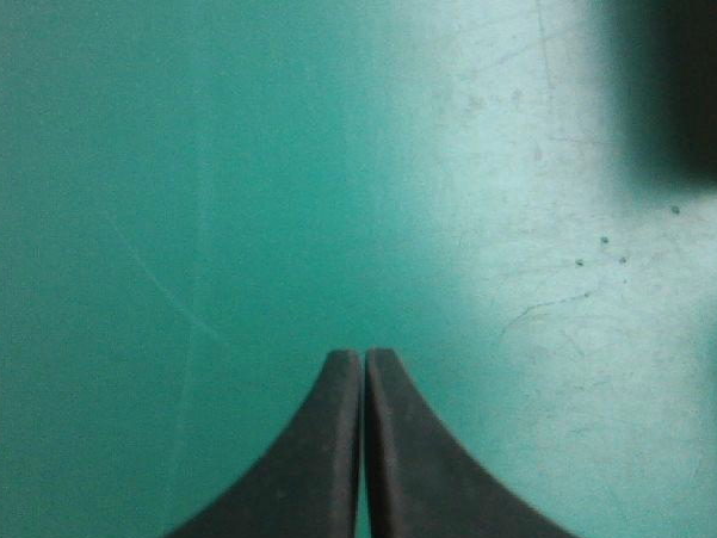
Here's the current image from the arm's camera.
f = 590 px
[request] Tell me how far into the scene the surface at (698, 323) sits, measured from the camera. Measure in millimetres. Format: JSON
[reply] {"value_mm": 235}
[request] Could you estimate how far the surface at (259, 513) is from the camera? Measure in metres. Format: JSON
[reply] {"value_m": 0.067}
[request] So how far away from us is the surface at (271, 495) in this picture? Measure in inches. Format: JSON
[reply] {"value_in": 2.8}
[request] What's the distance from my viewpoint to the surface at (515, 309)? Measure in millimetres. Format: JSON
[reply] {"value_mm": 245}
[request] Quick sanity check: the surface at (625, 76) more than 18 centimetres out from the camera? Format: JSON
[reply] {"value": true}
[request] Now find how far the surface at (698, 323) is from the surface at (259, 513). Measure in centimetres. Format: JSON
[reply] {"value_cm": 22.2}
